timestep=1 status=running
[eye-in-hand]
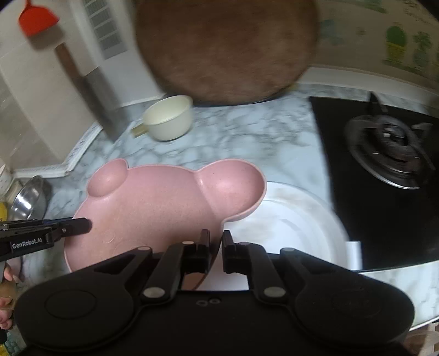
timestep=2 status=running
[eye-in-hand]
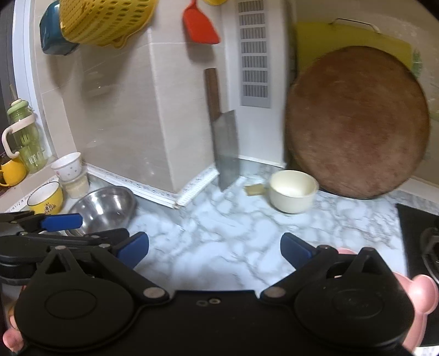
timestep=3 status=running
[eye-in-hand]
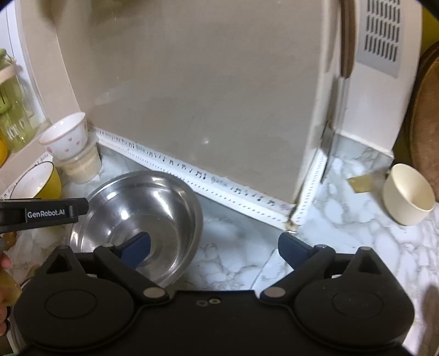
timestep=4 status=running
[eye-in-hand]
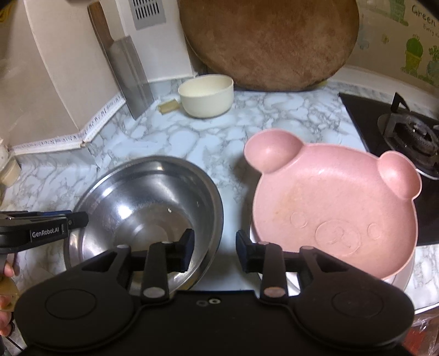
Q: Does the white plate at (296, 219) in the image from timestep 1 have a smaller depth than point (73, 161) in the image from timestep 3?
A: yes
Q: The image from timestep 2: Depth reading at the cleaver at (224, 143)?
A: ~47 cm
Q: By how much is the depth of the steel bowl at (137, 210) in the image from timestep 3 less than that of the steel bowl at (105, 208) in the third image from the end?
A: 18 cm
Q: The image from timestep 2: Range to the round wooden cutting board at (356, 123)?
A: ~34 cm
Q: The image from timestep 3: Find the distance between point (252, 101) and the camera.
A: ~15 cm
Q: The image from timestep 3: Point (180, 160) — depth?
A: ~26 cm
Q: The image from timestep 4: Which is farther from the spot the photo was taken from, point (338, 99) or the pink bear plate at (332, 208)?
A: point (338, 99)
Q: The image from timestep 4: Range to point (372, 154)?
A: ~26 cm
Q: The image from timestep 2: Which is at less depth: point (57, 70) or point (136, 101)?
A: point (136, 101)
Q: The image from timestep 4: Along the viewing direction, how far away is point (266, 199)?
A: ~20 cm
